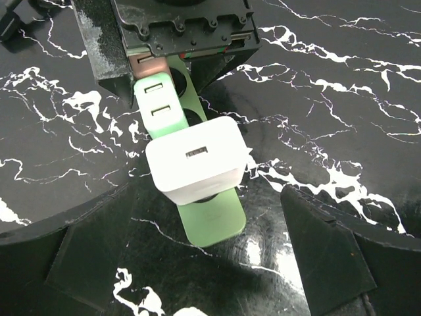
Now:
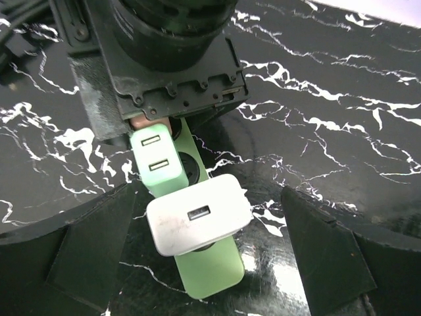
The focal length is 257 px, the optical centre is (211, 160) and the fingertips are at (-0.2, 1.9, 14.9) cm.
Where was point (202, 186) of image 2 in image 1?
[201, 127]
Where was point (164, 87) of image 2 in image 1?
[171, 21]
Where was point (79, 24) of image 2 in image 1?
out of view
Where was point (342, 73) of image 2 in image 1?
[350, 35]
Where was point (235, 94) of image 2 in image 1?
[245, 41]
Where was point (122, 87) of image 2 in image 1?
[127, 17]
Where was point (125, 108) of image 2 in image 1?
[130, 40]
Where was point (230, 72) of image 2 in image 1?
[240, 13]
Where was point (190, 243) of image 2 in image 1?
[187, 182]
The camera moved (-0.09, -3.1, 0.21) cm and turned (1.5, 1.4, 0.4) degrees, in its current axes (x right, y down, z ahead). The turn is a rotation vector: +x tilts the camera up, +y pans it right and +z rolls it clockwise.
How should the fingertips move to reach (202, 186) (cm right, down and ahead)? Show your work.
Same point in image 1: (201, 127)
Lens distortion: small
Corrected for the turn = (201, 127) rotated by (-1.5, -1.4, -0.4) degrees = (195, 134)
Parallax in y = 134 - 186 = -52 px
Pixels from centre = 134 - 160 = -26 px
Depth = (focal length * move down - pixels from centre * move ahead) / parallax = (257 * (-3.1) - (-26) * 0.21) / (-52) = (-796.7 - (-5.46)) / (-52) = -791.24 / (-52) = 15.2 cm
Right of the camera = (x - centre x) * depth / focal length = (202 - 211) * 15.2 / 257 = -0.5 cm
Down from the camera = (y - centre y) * depth / focal length = (186 - 160) * 15.2 / 257 = 1.5 cm
From the fingertips = (right, down, depth) - fingertips = (-0.5, 1.5, 15.2) - (-0.2, 1.9, 14.9) = (-0.3, -0.4, 0.3) cm
Between the fingers? yes
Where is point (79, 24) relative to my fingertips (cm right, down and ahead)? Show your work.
Same point in image 1: out of view, so can't triangulate
Estimated depth ≈ 14.7 cm
Right of the camera = (x - centre x) * depth / focal length = (79 - 211) * 14.7 / 257 = -7.6 cm
Down from the camera = (y - centre y) * depth / focal length = (24 - 160) * 14.7 / 257 = -7.8 cm
From the fingertips = (right, down, depth) - fingertips = (-7.6, -7.8, 14.7) - (-0.2, 1.9, 14.9) = (-7.4, -9.7, -0.2) cm
Between the fingers? no
